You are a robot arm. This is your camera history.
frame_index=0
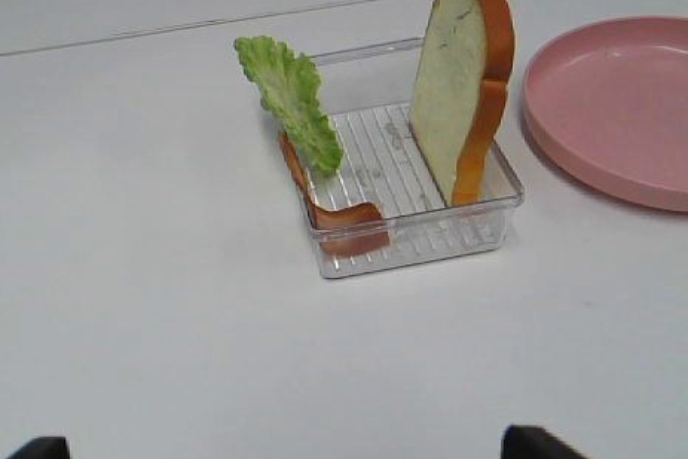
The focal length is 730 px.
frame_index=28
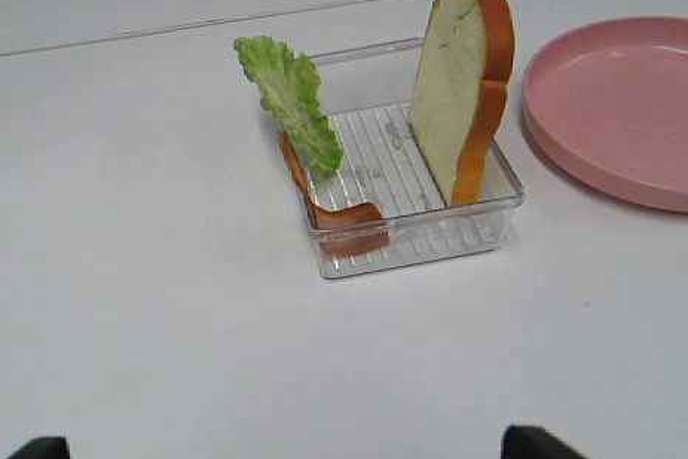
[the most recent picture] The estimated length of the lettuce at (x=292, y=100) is 11.2 centimeters.
